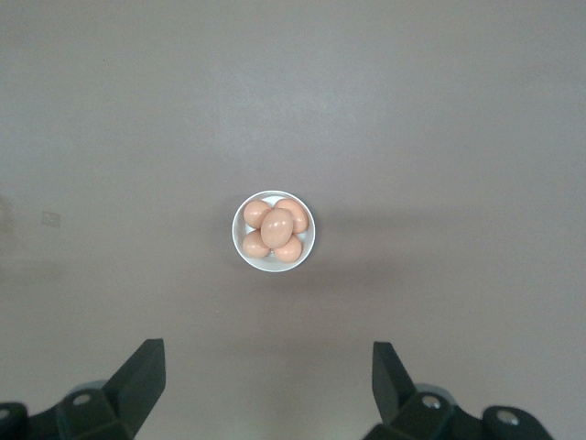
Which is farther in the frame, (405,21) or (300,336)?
(300,336)

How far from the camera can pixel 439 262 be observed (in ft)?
1.82

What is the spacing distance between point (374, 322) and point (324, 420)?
20.1 centimetres

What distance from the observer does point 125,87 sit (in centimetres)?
52.1

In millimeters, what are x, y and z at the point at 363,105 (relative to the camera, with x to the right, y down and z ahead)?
(100, -168, 515)

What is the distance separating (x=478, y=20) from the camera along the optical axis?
1.603 ft

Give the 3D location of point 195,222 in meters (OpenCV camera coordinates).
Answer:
(-0.156, 0.001, 0.554)

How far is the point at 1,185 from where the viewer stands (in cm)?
55.4

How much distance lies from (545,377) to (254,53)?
27.27 inches

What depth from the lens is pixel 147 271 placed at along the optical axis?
571 mm

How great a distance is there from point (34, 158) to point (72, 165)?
0.201 ft

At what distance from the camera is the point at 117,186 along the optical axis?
1.798ft

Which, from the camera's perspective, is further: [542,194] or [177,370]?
[177,370]

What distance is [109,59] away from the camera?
0.51 m

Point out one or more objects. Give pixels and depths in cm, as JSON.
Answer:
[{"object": "bowl", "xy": [274, 265], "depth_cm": 51.6}]

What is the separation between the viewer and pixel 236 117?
0.52 metres

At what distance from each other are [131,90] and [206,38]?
0.14 metres

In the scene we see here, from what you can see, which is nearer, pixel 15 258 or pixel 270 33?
pixel 270 33
